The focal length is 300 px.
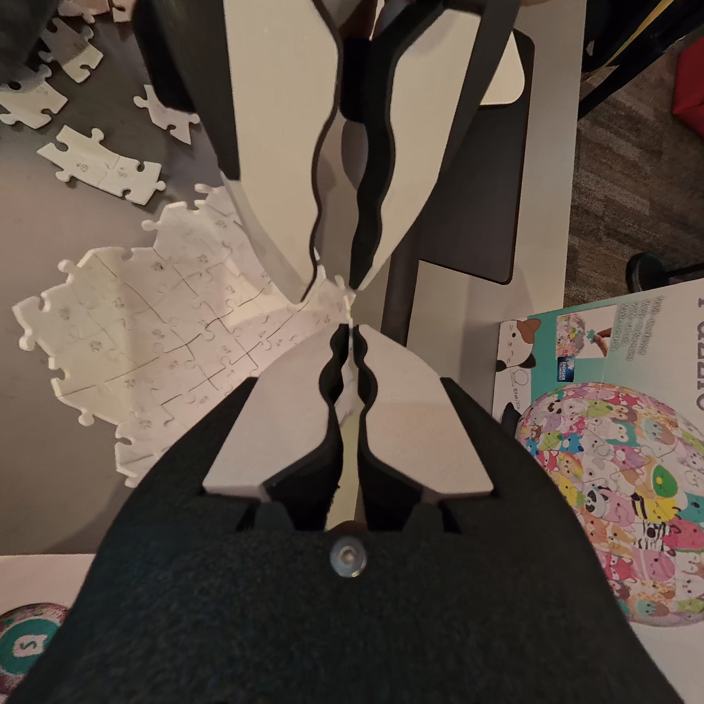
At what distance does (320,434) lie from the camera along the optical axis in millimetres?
75

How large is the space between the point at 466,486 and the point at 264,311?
0.498ft

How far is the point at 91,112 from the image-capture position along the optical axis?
7.09 inches

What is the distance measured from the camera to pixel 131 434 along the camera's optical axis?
0.138m

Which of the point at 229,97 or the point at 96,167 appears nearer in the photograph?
the point at 229,97

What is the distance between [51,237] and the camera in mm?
171

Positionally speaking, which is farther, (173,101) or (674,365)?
(674,365)

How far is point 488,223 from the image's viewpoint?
26.4 cm

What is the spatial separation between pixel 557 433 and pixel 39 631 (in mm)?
318

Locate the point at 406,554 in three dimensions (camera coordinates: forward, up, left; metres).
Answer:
(0.050, -0.034, -0.009)

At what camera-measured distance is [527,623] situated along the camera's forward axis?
43 mm

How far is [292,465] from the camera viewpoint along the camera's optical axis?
6.8 centimetres

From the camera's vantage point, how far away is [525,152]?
282 mm

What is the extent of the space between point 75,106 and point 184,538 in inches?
10.16

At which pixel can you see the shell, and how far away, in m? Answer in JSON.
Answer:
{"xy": [152, 327], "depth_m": 0.158}

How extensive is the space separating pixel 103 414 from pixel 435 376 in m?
0.147

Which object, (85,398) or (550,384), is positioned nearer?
(85,398)

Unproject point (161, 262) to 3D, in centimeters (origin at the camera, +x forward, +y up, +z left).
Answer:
(15.5, 4.7, 10.0)
